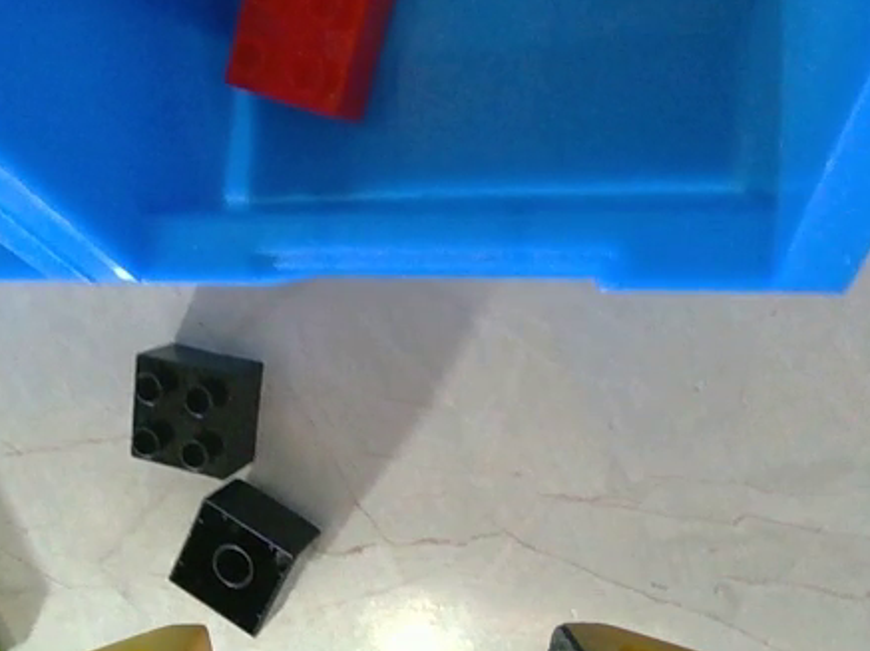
Prompt: I need the width of the black cube seen at (245,540). Roughly is fine.
Response: around 31 mm

Prompt: How far off is the blue tray seen at (644,90) from whoever took this picture? Roughly is fine.
Response: around 184 mm

